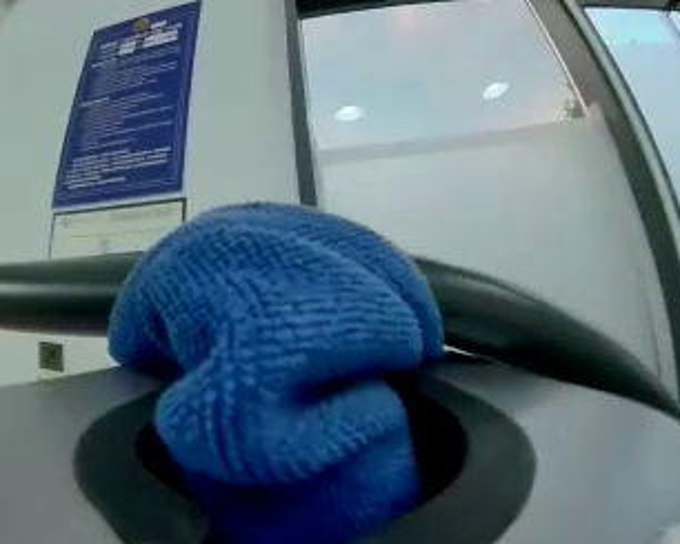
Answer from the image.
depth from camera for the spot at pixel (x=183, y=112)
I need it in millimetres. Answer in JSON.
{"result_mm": 508}
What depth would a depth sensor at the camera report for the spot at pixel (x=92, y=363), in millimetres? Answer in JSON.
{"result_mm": 480}
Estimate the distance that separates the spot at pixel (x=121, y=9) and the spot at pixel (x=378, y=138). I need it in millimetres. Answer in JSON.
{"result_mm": 761}
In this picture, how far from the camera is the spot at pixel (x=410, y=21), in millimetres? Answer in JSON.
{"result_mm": 899}
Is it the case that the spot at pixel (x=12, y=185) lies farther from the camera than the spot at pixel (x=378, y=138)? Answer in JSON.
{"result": false}
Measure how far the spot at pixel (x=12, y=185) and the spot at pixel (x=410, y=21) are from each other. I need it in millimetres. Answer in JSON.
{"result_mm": 1233}
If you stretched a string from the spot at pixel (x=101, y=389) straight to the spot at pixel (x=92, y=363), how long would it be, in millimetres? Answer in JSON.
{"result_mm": 544}
